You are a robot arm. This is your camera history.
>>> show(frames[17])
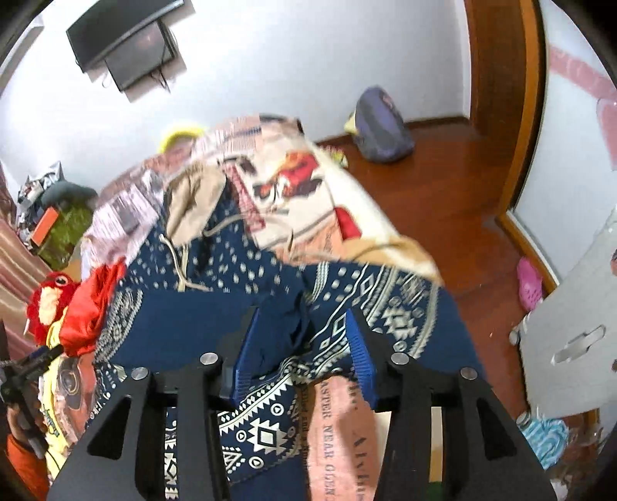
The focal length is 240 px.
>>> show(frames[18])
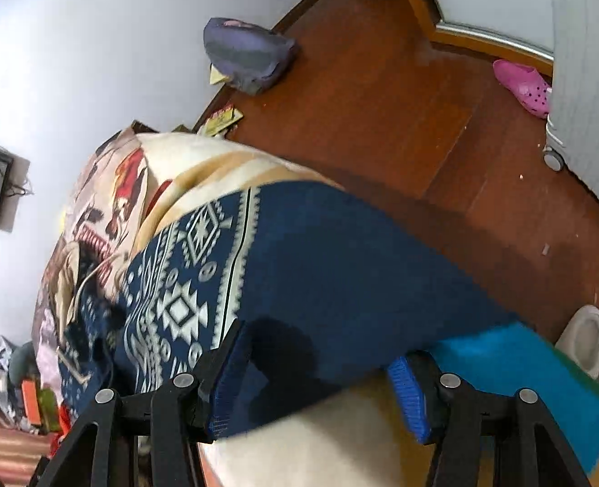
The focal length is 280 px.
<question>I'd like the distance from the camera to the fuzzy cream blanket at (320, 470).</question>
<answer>0.080 m.</answer>
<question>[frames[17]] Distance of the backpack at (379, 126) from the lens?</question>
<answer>1.151 m.</answer>
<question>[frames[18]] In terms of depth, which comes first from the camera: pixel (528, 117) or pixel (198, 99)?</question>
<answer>Pixel (528, 117).</answer>
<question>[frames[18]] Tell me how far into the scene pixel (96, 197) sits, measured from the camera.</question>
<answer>0.467 m.</answer>
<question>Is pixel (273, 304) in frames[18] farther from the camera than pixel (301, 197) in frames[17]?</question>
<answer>No.</answer>
